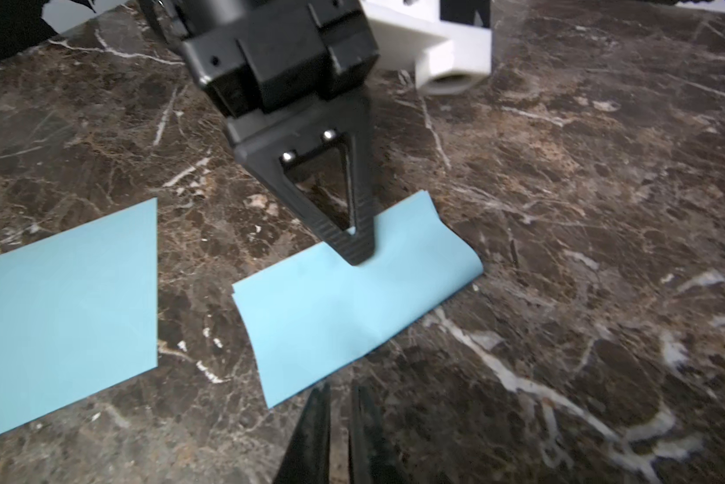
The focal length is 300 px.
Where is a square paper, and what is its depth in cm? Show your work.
Location: (351, 303)
Opposite edges: (252, 346), (454, 232)
Span in the image = sqrt((454 - 252)^2 + (346 - 232)^2) = 232 px
Real span ≈ 12.2 cm
Distance = focal length * real span / span in the image = 300 * 12.2 / 232 = 15.8 cm
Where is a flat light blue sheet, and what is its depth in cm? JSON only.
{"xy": [50, 294], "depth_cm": 18.3}
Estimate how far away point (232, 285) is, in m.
0.17
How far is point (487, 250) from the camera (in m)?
0.17
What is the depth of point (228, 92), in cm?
11.1
